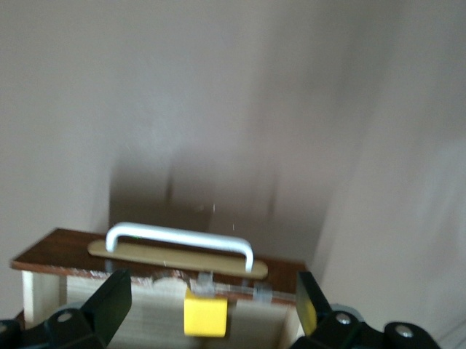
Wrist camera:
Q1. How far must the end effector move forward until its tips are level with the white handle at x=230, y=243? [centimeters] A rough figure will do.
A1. 14 centimeters forward.

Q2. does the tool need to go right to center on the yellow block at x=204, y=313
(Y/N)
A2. N

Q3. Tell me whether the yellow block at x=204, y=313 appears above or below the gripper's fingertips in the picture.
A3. The yellow block at x=204, y=313 appears below the gripper's fingertips in the picture.

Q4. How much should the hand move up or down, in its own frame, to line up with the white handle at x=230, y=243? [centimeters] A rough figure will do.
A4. It's 3 centimeters down.

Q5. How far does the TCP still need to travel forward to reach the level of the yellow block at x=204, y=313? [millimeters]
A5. 145 millimeters along the approach axis.

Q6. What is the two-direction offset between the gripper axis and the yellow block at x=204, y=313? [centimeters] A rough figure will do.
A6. Move the gripper 2 centimeters left and 12 centimeters down.

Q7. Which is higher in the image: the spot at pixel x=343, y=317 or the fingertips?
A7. In the image, the fingertips appear higher than the spot at pixel x=343, y=317.

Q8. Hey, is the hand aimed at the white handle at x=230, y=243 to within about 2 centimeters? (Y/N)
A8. N

